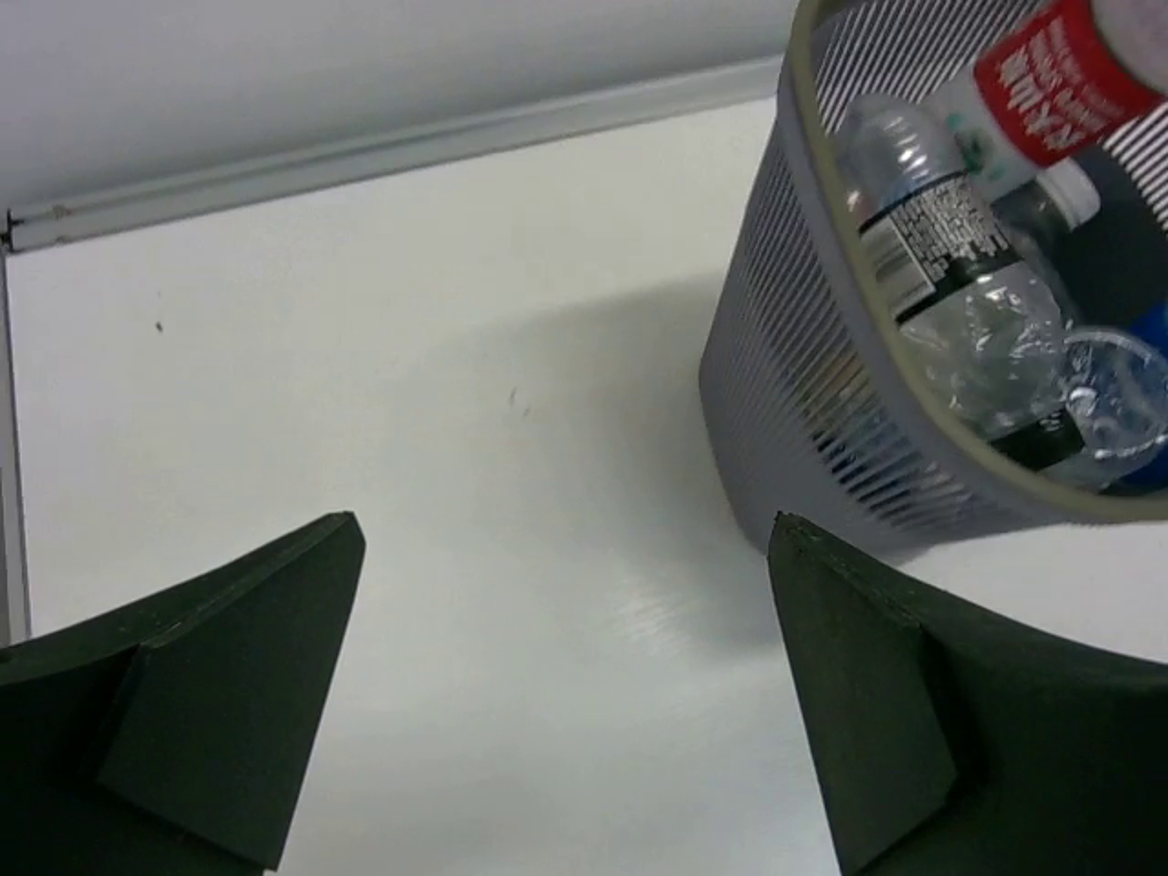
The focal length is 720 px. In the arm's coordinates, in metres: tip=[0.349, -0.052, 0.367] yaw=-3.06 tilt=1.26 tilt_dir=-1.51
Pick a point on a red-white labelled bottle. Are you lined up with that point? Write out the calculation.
Red-white labelled bottle: at (1081, 68)
Where the gripper would land if it went straight down: (559, 668)
Error right in the image: about 0.206 m
Error up in the image: about 0.201 m
Image right, in the arm's axes = (cos(yaw), sin(yaw)) = (cos(-3.06), sin(-3.06)) = (-0.997, -0.082)
Image up, in the arm's axes = (-sin(yaw), cos(yaw)) = (0.082, -0.997)
Move = error right * image right + error up * image up = 0.206 * (-0.997, -0.082) + 0.201 * (0.082, -0.997) = (-0.189, -0.217) m
Target = tip + move = (0.349, -0.052) + (-0.189, -0.217) = (0.160, -0.269) m
Length of the move = sqrt((-0.189)^2 + (-0.217)^2) = 0.288 m
Lined up (within 0.02 m)? 0.288 >= 0.02, so no
